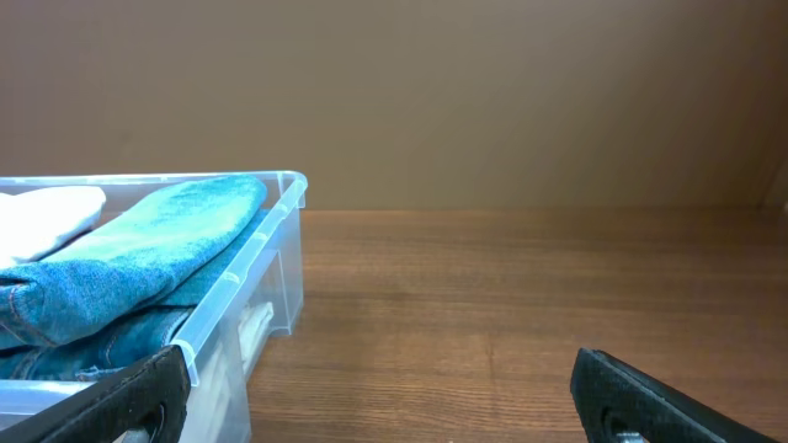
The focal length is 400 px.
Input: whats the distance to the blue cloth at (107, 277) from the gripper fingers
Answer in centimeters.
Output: 17.8 centimeters
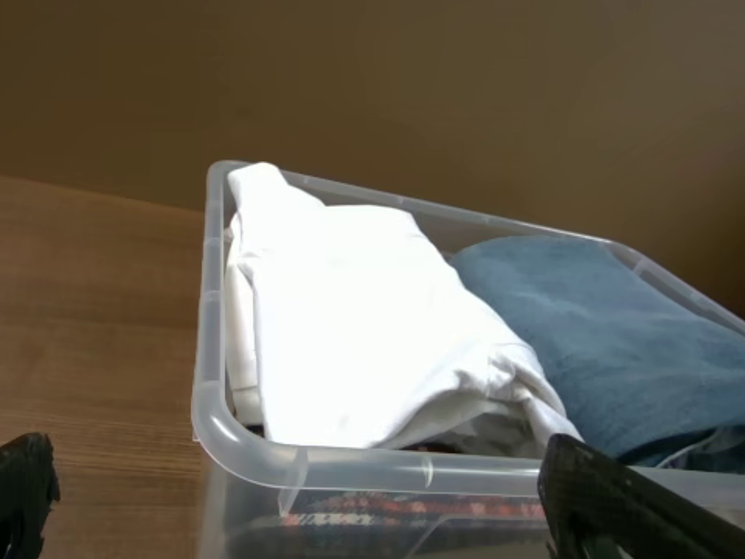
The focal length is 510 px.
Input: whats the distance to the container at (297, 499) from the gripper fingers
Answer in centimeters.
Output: 8.0 centimeters
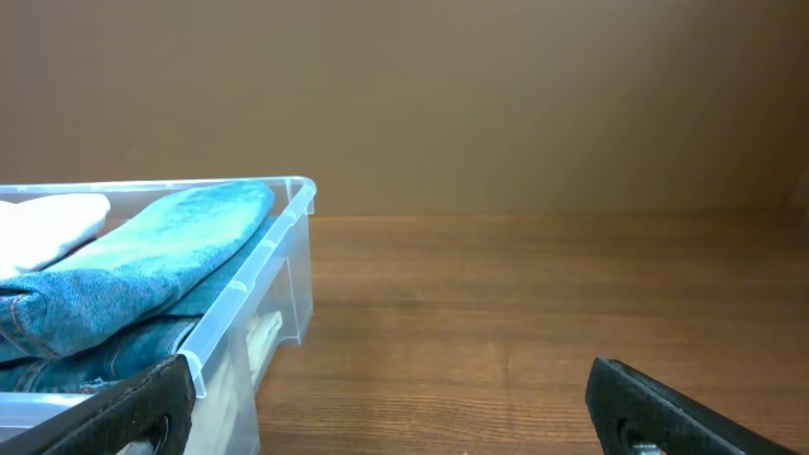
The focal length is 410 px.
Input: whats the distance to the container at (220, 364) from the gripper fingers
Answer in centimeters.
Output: 16.2 centimeters
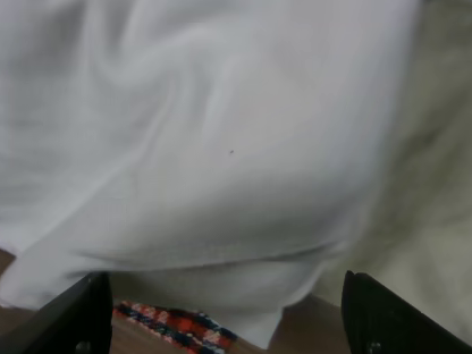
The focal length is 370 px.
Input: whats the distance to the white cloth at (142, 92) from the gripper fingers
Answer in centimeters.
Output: 7.5 centimeters
